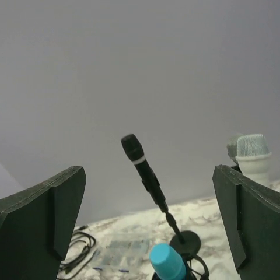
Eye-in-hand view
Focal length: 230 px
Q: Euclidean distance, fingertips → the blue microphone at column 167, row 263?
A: 24.7 cm
